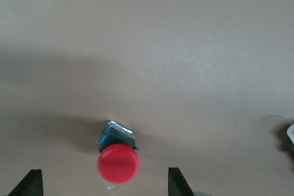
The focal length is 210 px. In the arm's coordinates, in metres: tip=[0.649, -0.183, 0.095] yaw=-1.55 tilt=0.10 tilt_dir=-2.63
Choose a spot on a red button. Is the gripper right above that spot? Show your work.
Red button: pixel (118, 163)
Going straight down, the gripper lands at: (107, 156)
Gap right in the picture ≈ 0.010 m
Gap up in the picture ≈ -0.007 m
Picture right, in the arm's axes = (cos(yaw), sin(yaw)) = (cos(-1.55), sin(-1.55)) = (0.021, -1.000)
Picture up, in the arm's axes = (-sin(yaw), cos(yaw)) = (1.000, 0.021)
Move = gap right · picture right + gap up · picture up = 0.010 · (0.021, -1.000) + (-0.007) · (1.000, 0.021) = (-0.007, -0.010) m
Target = tip + move = (0.649, -0.183) + (-0.007, -0.010) = (0.642, -0.193) m
Distance to move = √((-0.007)² + (-0.010)²) = 0.012 m
Lined up (within 0.02 m)? 0.012 < 0.02, so yes
